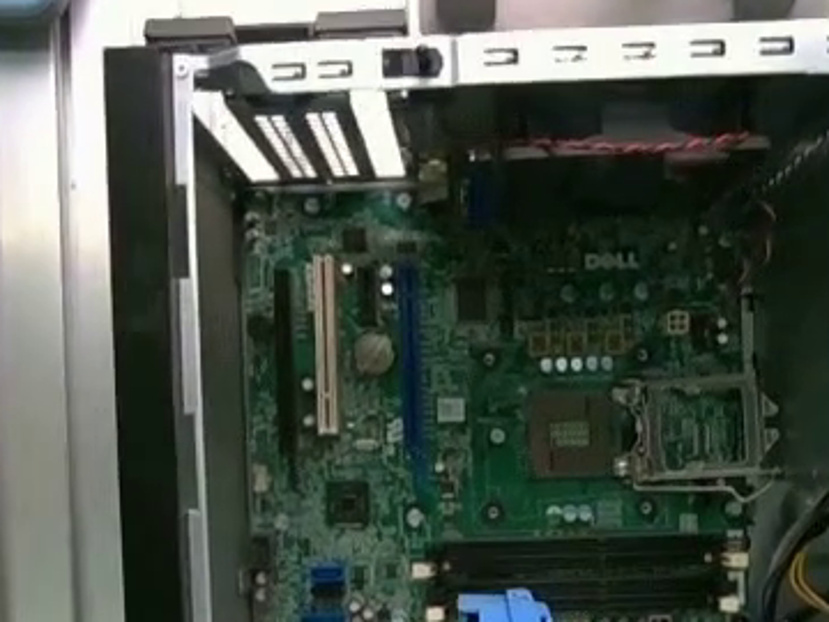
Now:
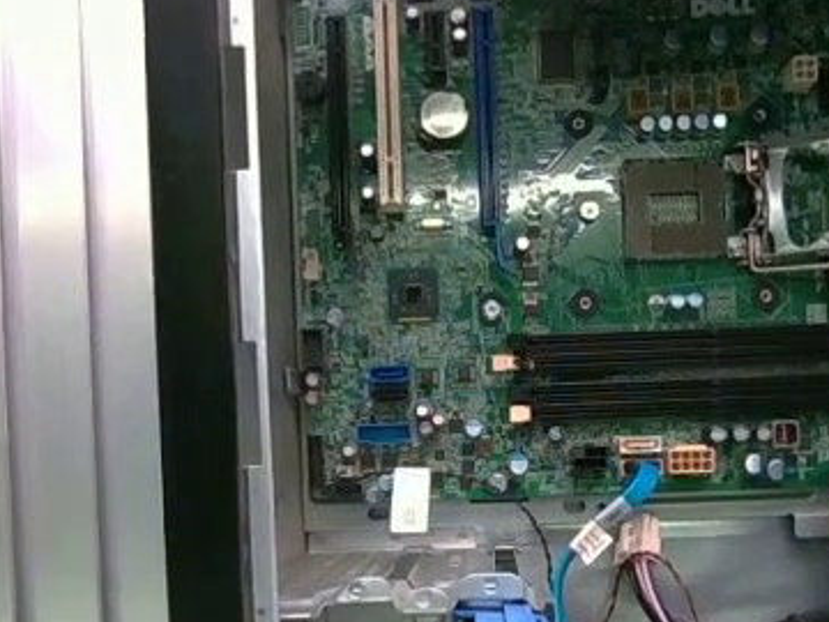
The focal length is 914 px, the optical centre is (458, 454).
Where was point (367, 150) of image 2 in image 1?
[307, 383]
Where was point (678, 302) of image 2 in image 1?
[571, 515]
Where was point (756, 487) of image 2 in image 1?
out of view
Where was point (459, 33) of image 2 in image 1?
[386, 288]
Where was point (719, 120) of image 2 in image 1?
[606, 362]
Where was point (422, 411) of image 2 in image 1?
[354, 607]
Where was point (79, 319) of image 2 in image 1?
[62, 510]
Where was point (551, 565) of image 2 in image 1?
out of view
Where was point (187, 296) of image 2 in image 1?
[149, 613]
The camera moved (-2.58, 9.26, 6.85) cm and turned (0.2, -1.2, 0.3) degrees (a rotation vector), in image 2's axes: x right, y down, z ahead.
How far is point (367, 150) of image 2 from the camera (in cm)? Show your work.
Match in image 1: (307, 383)
Lens distortion: small
With the camera's turn undone = (307, 383) rotated by (-0.2, 1.2, -0.3) degrees = (326, 387)
Parallax in y = 387 - 150 = 237 px
Pixels from centre = 387 - 454 = -67 px
Depth = (focal length × move down - pixels from centre × move ahead) / parallax = (914 × 9.26 - (-67) × 6.85) / 237 = (8463.64 - (-458.95)) / 237 = 8922.59 / 237 = 37.6 cm
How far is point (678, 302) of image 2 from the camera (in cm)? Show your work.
Match in image 1: (571, 515)
Lens distortion: small
With the camera's turn undone = (571, 515) rotated by (-0.2, 1.2, -0.3) degrees = (591, 518)
Parallax in y = 518 - 302 = 216 px
Pixels from centre = 518 - 454 = 64 px
Depth = (focal length × move down - pixels from centre × move ahead) / parallax = (914 × 9.26 - 64 × 6.85) / 216 = (8463.64 - 438.4) / 216 = 8025.24 / 216 = 37.2 cm
